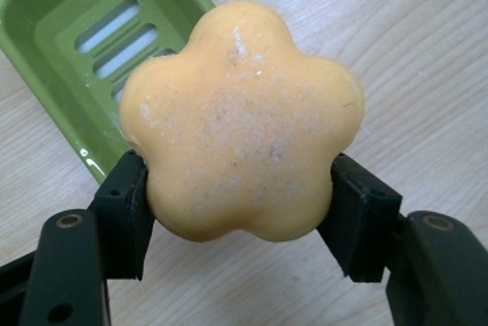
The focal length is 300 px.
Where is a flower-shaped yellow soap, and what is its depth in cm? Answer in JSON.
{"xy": [243, 109], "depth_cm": 7.5}
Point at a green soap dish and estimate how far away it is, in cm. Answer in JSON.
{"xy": [75, 44], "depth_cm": 16.1}
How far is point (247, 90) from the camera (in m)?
0.07
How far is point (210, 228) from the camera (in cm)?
7.9
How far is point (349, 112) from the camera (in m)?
0.08
